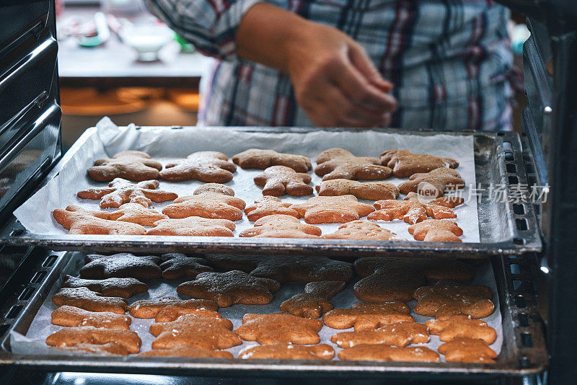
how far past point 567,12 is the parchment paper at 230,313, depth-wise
about 6.5 inches
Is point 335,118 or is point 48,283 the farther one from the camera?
point 335,118
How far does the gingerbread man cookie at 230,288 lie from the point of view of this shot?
about 33.2 inches
